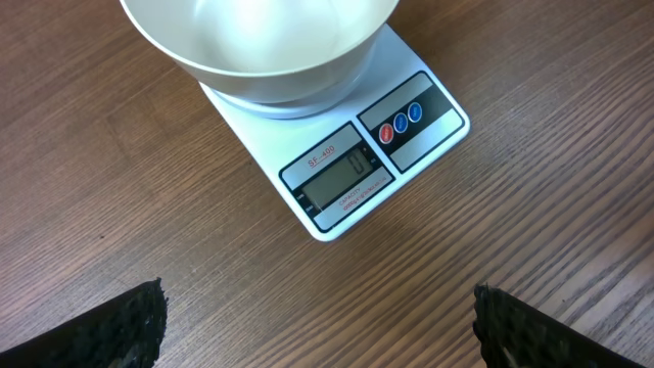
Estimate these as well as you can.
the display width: 2.0 cm
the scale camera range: 24.6 cm
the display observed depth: 24.4 cm
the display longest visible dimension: 5.1 cm
